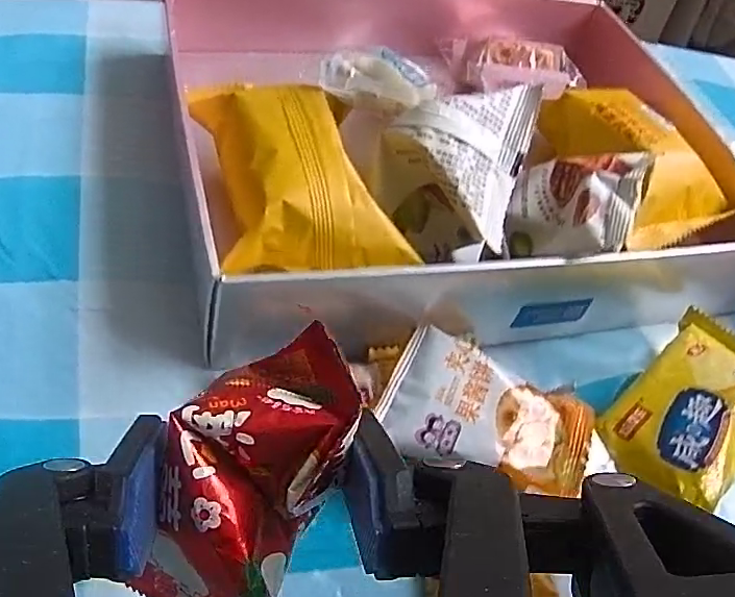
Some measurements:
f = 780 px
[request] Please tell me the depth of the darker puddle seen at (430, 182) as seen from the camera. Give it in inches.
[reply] I don't see the darker puddle anywhere in the frame.
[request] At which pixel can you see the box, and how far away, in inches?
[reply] (467, 300), 10.4 inches
